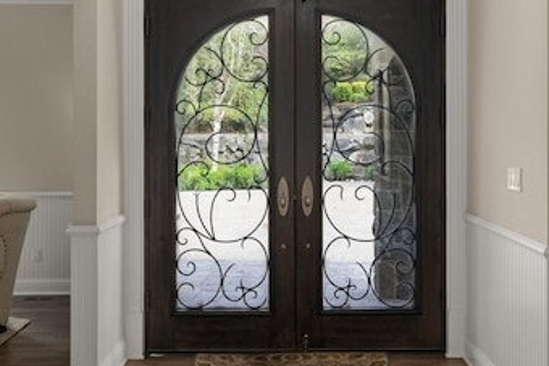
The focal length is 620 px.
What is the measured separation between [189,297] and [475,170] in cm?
198

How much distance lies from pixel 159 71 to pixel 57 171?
2141 millimetres

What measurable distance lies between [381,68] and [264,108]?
31.6 inches

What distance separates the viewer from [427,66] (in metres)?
3.87

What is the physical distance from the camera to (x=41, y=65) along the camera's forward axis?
550 centimetres

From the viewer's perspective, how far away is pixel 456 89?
151 inches

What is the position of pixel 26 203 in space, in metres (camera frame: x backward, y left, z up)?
(-4.62, 1.81, -0.15)

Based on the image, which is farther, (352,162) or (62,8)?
(62,8)

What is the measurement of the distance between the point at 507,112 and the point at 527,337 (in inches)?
44.0

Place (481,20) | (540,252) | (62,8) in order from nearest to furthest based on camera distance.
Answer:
(540,252) < (481,20) < (62,8)

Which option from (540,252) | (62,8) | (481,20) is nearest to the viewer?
(540,252)

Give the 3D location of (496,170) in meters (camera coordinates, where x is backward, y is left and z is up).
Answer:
(-3.34, -1.22, 0.07)

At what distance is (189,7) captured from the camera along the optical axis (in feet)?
12.8

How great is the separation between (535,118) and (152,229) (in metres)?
2.40

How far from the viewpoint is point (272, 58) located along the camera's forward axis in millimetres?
3899

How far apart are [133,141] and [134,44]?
61 cm

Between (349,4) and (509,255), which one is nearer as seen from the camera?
(509,255)

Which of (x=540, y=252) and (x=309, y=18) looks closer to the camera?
(x=540, y=252)

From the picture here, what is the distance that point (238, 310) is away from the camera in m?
4.05

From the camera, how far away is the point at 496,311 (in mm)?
3379

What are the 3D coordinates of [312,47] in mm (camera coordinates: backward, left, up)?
(-3885, -244, 869)

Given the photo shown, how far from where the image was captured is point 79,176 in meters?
3.45

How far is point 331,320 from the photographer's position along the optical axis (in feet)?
13.2
